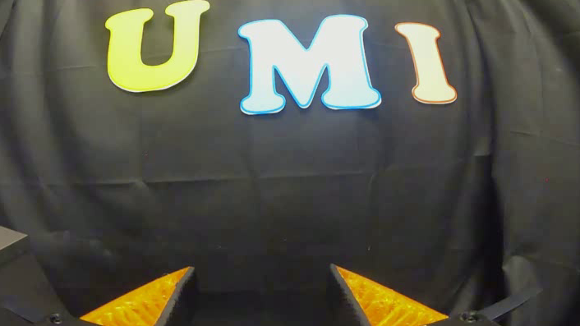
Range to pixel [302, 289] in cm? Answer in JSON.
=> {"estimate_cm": 70.4}
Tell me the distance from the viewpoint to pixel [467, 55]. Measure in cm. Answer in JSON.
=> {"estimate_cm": 67.3}
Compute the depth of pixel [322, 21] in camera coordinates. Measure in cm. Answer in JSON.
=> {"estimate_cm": 63.4}
